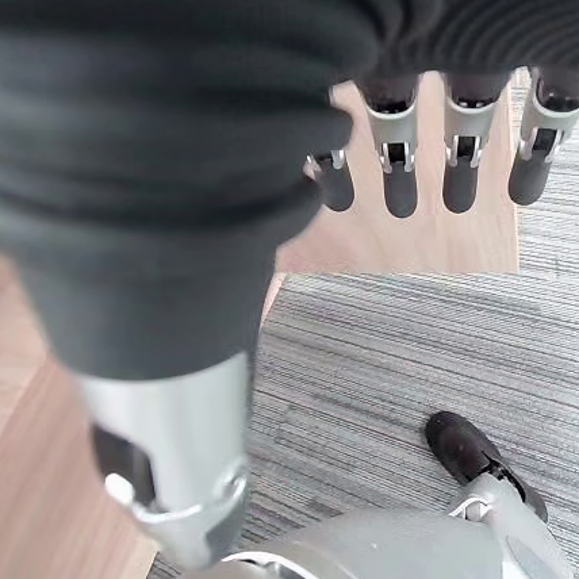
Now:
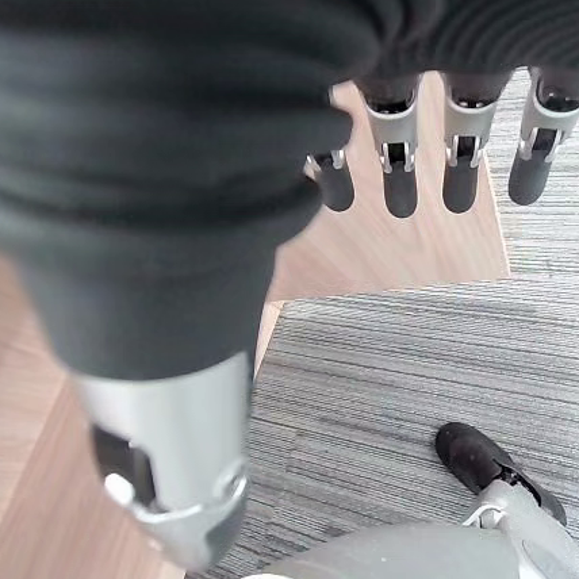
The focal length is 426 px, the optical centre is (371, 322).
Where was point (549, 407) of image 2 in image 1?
[542, 406]
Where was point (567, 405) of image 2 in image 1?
[560, 405]
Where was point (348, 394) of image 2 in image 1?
[343, 373]
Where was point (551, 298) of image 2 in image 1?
[556, 298]
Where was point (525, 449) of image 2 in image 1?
[514, 445]
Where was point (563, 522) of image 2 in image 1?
[545, 520]
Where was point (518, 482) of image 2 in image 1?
[505, 477]
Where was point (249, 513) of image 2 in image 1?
hidden
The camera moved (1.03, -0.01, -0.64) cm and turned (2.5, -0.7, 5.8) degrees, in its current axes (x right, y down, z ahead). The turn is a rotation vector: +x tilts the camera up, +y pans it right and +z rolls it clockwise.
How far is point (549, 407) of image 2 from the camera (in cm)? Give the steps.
Same point in image 1: (542, 406)
Lens distortion: small
Without the rotation = (542, 406) rotated by (-2.5, 0.7, -5.8) degrees = (558, 408)
Disparity in x = 558 - 549 = 9 px, too small to triangulate
Estimated depth ≈ 57.0 cm
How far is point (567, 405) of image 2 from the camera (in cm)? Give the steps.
Same point in image 1: (560, 405)
Lens distortion: small
Without the rotation = (560, 405) rotated by (-2.5, 0.7, -5.8) degrees = (576, 405)
Disparity in x = 576 - 567 = 9 px, too small to triangulate
Estimated depth ≈ 56.4 cm
